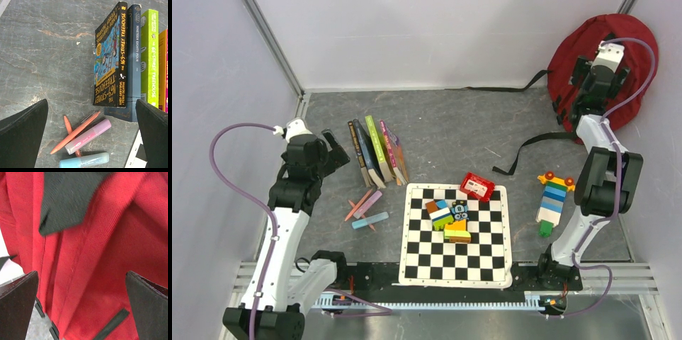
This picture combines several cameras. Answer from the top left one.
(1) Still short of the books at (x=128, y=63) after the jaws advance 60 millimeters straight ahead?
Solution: yep
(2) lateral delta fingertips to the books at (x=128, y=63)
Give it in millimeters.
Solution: right: 64 millimeters
